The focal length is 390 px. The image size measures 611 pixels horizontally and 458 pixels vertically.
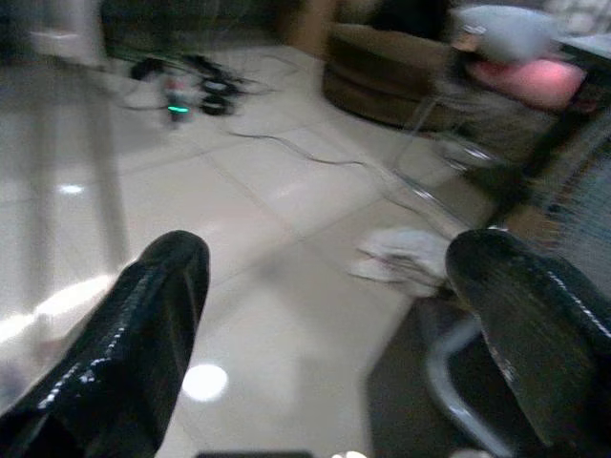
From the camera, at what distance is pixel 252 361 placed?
836 millimetres

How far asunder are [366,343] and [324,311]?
0.125m

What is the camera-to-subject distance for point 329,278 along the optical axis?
3.441 ft

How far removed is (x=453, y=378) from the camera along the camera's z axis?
1.711ft

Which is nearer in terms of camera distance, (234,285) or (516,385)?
(516,385)

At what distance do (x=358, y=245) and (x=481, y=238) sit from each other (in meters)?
1.081

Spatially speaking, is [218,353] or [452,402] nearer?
[452,402]

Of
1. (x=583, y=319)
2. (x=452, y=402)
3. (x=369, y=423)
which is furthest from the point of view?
(x=369, y=423)

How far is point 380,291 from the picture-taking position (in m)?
1.046

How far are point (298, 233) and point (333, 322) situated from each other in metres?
0.318

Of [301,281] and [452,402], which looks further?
[301,281]

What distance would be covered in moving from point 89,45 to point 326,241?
874mm

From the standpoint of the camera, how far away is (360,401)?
0.819m

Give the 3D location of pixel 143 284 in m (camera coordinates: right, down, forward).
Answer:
(-0.030, 0.011, 0.072)

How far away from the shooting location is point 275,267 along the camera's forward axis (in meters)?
1.038

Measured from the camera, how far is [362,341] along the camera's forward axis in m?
0.918

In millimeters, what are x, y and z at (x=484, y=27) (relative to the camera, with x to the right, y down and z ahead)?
(536, -596, 1154)

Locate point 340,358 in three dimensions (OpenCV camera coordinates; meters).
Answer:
(0.079, 0.300, 0.876)

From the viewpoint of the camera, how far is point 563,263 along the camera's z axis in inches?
2.92

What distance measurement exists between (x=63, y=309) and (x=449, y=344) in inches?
30.65

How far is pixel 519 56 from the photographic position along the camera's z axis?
110.4cm

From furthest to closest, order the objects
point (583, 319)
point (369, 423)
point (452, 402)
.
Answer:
1. point (369, 423)
2. point (452, 402)
3. point (583, 319)

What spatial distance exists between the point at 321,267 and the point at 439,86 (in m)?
0.763
